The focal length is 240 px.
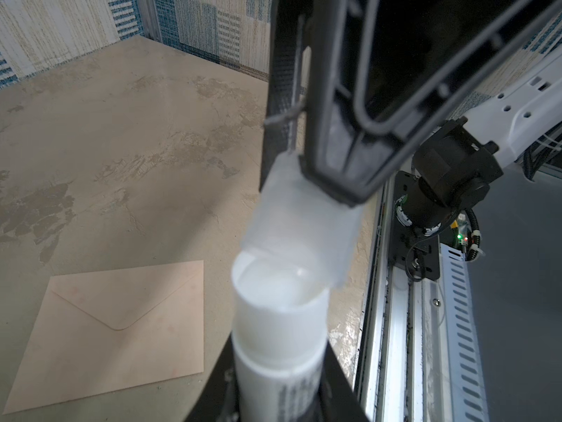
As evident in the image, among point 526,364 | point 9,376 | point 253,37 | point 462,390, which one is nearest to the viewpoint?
point 9,376

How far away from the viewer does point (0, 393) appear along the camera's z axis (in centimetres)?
20.6

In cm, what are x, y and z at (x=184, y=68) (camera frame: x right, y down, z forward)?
(-23.8, -32.7, 56.9)

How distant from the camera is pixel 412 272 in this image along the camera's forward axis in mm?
338

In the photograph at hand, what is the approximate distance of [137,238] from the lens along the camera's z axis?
30.5 centimetres

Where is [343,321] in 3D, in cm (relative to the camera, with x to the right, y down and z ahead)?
(7.5, 12.4, 28.9)

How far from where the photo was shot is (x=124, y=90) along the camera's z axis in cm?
48.0

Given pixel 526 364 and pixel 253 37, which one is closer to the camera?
pixel 526 364

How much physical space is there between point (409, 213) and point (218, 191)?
0.975 ft

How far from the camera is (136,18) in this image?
0.632 m

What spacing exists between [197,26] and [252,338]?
799 mm

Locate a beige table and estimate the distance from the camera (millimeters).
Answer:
[100, 127], 409 millimeters

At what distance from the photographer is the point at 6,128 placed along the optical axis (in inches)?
14.71

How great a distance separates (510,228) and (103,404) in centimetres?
61.3

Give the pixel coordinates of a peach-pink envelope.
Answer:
(111, 329)

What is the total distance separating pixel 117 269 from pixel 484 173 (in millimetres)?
437

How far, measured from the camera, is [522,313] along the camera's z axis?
1.088ft

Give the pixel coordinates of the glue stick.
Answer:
(280,336)

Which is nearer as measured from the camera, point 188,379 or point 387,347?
point 188,379

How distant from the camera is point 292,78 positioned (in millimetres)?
76
